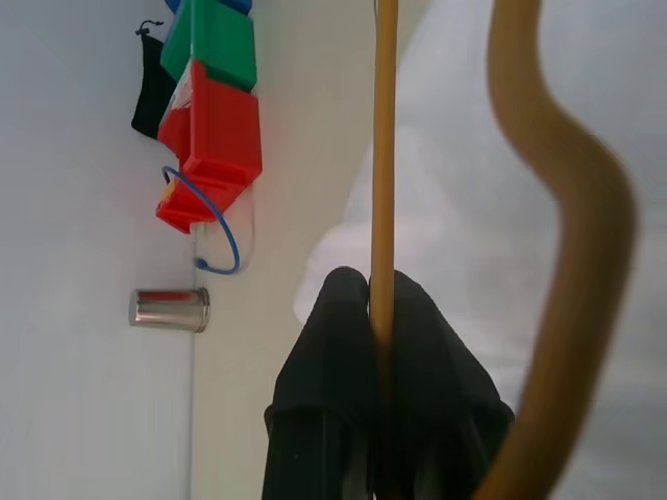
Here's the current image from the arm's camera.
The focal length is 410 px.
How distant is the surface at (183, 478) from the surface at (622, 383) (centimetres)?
~55.1 centimetres
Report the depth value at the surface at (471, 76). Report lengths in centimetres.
~19.8 centimetres
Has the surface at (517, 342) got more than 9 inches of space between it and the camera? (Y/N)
N
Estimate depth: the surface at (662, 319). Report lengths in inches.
~5.1 inches
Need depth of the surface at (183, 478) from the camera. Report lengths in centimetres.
~53.2 centimetres
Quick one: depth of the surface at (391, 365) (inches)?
~2.5 inches
